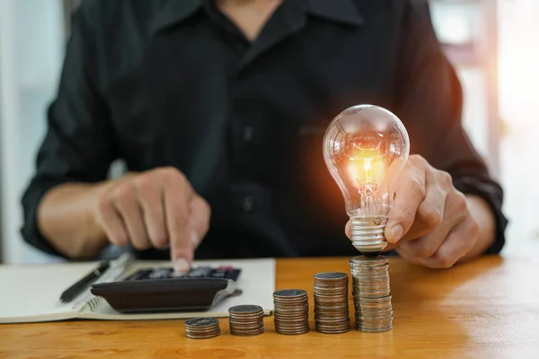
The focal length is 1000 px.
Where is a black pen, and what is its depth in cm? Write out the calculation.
Location: (83, 283)
Edge pixels: (60, 301), (109, 263)
Size in the image = √((109 - 60)² + (301 - 263)²) = 62 px
True size ≈ 5.1 cm
Distance = focal length · true size / size in the image = 1000 · 5.1 / 62 = 82.3 cm
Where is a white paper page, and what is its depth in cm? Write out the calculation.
Location: (247, 282)
Edge pixels: (80, 316), (274, 280)
Size in the image = √((274 - 80)² + (316 - 280)²) = 197 px
True size ≈ 16.6 cm
Distance = focal length · true size / size in the image = 1000 · 16.6 / 197 = 84.3 cm
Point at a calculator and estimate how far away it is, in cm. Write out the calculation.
Location: (170, 290)
Edge pixels: (92, 293), (236, 283)
Size in the image = √((236 - 92)² + (293 - 283)²) = 144 px
True size ≈ 10.9 cm
Distance = focal length · true size / size in the image = 1000 · 10.9 / 144 = 75.7 cm
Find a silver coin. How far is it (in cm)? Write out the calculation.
Location: (244, 309)
Edge pixels: (228, 310), (262, 309)
Size in the image = √((262 - 228)² + (310 - 309)²) = 34 px
True size ≈ 2.4 cm
Distance = focal length · true size / size in the image = 1000 · 2.4 / 34 = 70.6 cm
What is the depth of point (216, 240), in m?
1.178
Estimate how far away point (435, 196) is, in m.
0.780
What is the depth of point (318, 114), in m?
1.199
